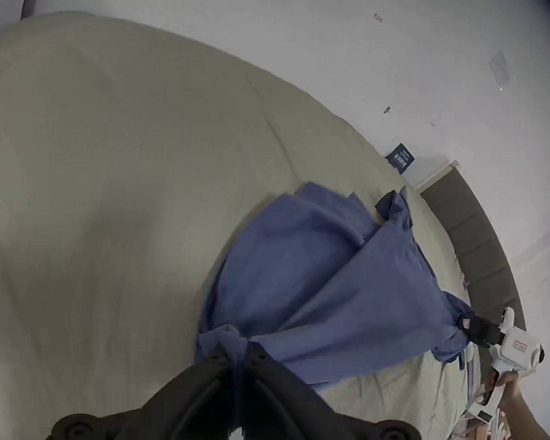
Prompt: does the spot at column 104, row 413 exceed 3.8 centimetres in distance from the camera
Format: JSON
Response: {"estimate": true}

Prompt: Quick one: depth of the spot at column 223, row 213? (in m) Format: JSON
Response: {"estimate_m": 0.180}

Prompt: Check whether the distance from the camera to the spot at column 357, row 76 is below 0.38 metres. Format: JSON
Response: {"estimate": false}

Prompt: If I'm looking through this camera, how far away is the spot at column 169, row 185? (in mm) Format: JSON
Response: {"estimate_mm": 163}

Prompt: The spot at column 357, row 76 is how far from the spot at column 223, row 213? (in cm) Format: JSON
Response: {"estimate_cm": 94.5}

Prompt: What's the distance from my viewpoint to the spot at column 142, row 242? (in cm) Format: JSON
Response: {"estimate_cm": 12.5}

